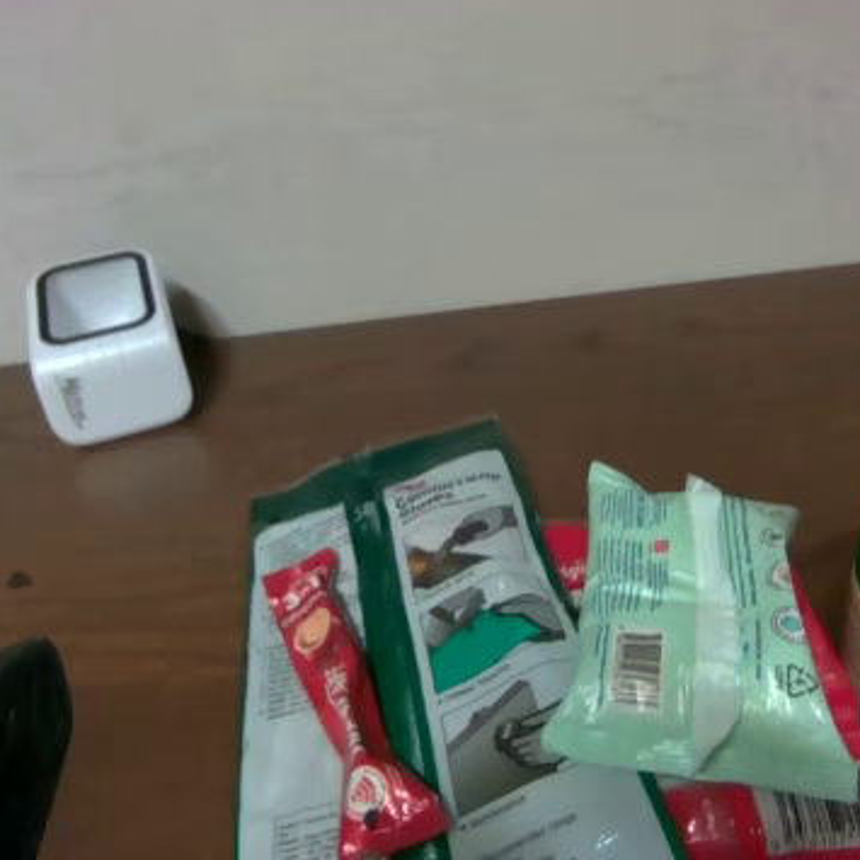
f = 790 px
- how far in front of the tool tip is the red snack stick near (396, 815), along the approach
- approximately 8.8 cm
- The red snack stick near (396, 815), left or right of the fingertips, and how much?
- left: 1.8 cm
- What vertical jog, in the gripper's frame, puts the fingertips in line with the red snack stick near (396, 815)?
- down: 12.9 cm
